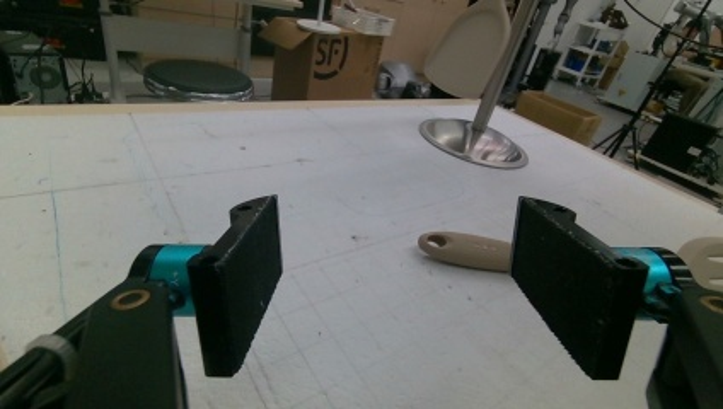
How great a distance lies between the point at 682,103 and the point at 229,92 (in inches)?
162.94

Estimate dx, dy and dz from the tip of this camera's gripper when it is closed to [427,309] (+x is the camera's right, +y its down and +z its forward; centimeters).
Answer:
(3.1, 5.7, 11.5)

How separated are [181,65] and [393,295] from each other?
1.242 metres

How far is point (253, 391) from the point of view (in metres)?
0.165

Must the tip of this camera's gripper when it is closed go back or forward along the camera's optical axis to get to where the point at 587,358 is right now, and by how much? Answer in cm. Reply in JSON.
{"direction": "back", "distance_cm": 3.8}

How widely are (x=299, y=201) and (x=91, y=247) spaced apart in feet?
0.455

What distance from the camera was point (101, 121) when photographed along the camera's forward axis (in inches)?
13.37

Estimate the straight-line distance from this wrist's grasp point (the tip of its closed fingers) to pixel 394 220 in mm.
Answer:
191

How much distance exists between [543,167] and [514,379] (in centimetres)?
35.0

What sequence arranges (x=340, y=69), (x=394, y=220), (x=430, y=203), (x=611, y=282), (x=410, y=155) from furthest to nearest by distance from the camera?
(x=340, y=69)
(x=410, y=155)
(x=430, y=203)
(x=394, y=220)
(x=611, y=282)

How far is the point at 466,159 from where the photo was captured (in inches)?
17.36

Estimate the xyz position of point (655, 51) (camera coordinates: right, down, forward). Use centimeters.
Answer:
(307.5, -159.5, 383.9)

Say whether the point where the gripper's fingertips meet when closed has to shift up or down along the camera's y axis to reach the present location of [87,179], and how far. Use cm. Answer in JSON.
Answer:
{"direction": "up", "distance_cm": 2.5}

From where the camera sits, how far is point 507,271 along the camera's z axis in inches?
10.89

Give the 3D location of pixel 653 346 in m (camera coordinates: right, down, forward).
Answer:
(0.193, 0.094, 0.242)

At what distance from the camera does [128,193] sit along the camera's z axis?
26.2 centimetres

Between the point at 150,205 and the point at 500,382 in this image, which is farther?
the point at 150,205

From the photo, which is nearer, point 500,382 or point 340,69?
point 500,382

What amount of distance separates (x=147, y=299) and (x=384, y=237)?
0.225 meters

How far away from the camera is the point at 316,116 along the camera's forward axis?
46.0 centimetres

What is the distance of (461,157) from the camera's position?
0.443 m

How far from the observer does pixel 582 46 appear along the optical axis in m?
4.207

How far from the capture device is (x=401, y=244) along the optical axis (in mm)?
279

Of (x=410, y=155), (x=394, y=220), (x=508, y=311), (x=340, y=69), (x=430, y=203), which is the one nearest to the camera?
(x=508, y=311)

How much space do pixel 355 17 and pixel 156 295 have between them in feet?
6.658

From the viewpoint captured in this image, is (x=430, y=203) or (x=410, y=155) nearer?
(x=430, y=203)

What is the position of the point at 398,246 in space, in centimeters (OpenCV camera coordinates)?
(2.7, 3.1, 27.5)
